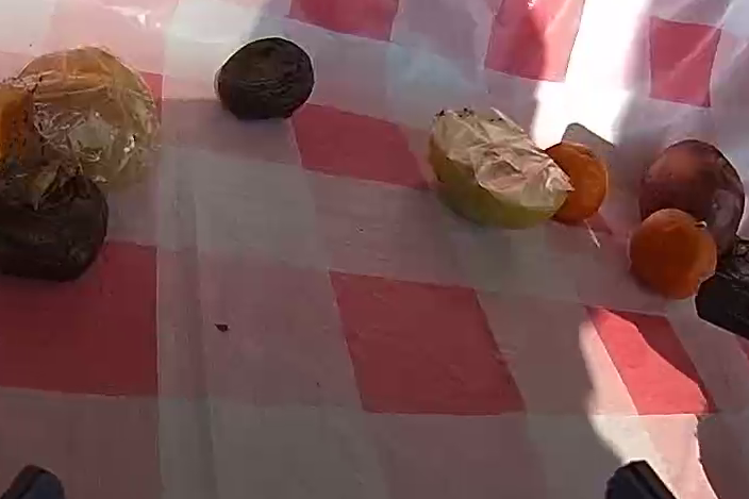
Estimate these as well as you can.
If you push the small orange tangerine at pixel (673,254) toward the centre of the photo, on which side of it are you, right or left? Right
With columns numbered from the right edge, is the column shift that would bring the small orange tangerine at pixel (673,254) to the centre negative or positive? Positive
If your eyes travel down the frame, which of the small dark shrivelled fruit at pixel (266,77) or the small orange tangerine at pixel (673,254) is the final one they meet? The small orange tangerine
